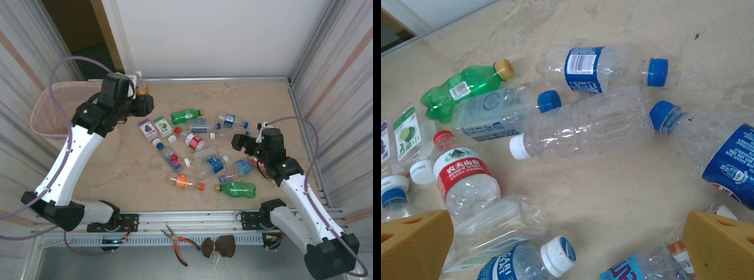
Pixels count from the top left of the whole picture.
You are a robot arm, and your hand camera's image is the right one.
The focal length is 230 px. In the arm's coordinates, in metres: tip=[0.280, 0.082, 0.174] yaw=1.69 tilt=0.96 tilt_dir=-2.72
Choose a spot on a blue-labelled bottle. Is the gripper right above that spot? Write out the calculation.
Blue-labelled bottle: pixel (602, 64)
Where the gripper would land: (632, 235)
Offset right in the image ~ -0.003 m
Offset up in the image ~ 0.174 m
Image right, in the arm's axes = (cos(yaw), sin(yaw)) = (cos(1.69), sin(1.69)) = (-0.119, 0.993)
Image up, in the arm's axes = (-sin(yaw), cos(yaw)) = (-0.993, -0.119)
Move = offset right * image right + offset up * image up = -0.003 * (-0.119, 0.993) + 0.174 * (-0.993, -0.119) = (-0.172, -0.024) m
Target = tip + move = (0.280, 0.082) + (-0.172, -0.024) = (0.108, 0.058) m
Distance to move = sqrt((-0.172)**2 + (-0.024)**2) = 0.174 m
Lined up (within 0.02 m)? 0.174 >= 0.02, so no
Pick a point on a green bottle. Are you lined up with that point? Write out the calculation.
Green bottle: pixel (463, 90)
Where the gripper would land: (632, 235)
Offset right in the image ~ -0.217 m
Offset up in the image ~ 0.201 m
Image right, in the arm's axes = (cos(yaw), sin(yaw)) = (cos(1.69), sin(1.69)) = (-0.119, 0.993)
Image up, in the arm's axes = (-sin(yaw), cos(yaw)) = (-0.993, -0.119)
Move = offset right * image right + offset up * image up = -0.217 * (-0.119, 0.993) + 0.201 * (-0.993, -0.119) = (-0.174, -0.239) m
Target = tip + move = (0.280, 0.082) + (-0.174, -0.239) = (0.106, -0.157) m
Distance to move = sqrt((-0.174)**2 + (-0.239)**2) = 0.296 m
Lined up (within 0.02 m)? 0.296 >= 0.02, so no
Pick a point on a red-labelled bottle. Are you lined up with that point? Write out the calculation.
Red-labelled bottle: pixel (463, 175)
Where the gripper would land: (632, 235)
Offset right in the image ~ -0.171 m
Offset up in the image ~ 0.062 m
Image right, in the arm's axes = (cos(yaw), sin(yaw)) = (cos(1.69), sin(1.69)) = (-0.119, 0.993)
Image up, in the arm's axes = (-sin(yaw), cos(yaw)) = (-0.993, -0.119)
Move = offset right * image right + offset up * image up = -0.171 * (-0.119, 0.993) + 0.062 * (-0.993, -0.119) = (-0.041, -0.177) m
Target = tip + move = (0.280, 0.082) + (-0.041, -0.177) = (0.239, -0.095) m
Distance to move = sqrt((-0.041)**2 + (-0.177)**2) = 0.182 m
Lined up (within 0.02 m)? 0.182 >= 0.02, so no
